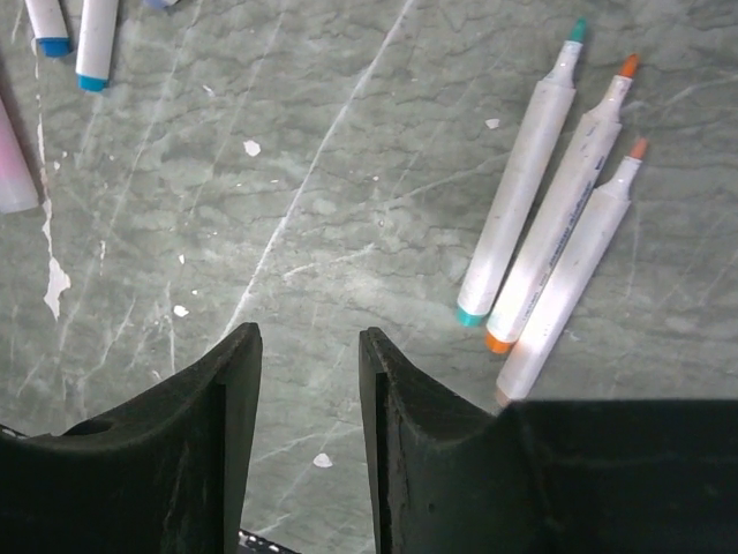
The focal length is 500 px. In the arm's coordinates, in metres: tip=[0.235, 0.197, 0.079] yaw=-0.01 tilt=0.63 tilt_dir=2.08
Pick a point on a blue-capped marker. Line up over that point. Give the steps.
Blue-capped marker: at (50, 37)
Going straight down, the gripper lands at: (374, 265)
Gap right in the image: about -0.145 m
Gap up in the image: about 0.094 m
Image right, in the arm's axes = (cos(yaw), sin(yaw)) = (cos(-0.01), sin(-0.01)) = (1.000, -0.010)
Image up, in the arm's axes = (-sin(yaw), cos(yaw)) = (0.010, 1.000)
Move = gap right * image right + gap up * image up = -0.145 * (1.000, -0.010) + 0.094 * (0.010, 1.000) = (-0.144, 0.095) m
New position = tip + move = (0.235, 0.197) + (-0.144, 0.095) = (0.091, 0.292) m
Length of the move = sqrt((-0.144)^2 + 0.095^2) = 0.173 m
Lined up already (within 0.02 m)? 0.173 >= 0.02, so no
